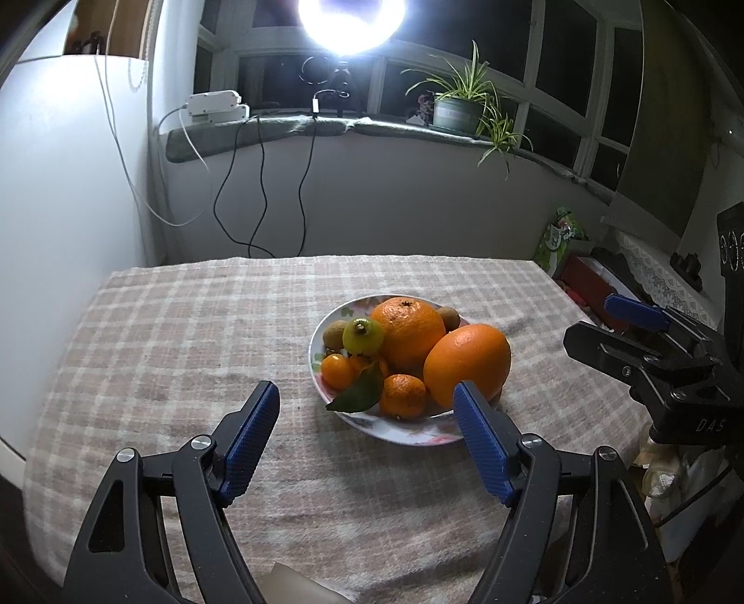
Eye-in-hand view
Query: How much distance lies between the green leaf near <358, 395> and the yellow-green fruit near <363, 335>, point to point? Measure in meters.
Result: 0.048 meters.
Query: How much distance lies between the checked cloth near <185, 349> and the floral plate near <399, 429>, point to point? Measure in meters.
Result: 0.233 meters.
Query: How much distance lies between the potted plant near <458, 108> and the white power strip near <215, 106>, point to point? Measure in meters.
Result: 0.602 meters.
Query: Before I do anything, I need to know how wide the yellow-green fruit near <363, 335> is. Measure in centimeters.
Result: 3.4 centimeters.
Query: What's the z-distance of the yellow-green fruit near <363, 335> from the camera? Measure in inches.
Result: 8.8 inches.
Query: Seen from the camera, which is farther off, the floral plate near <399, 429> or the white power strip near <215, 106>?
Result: The white power strip.
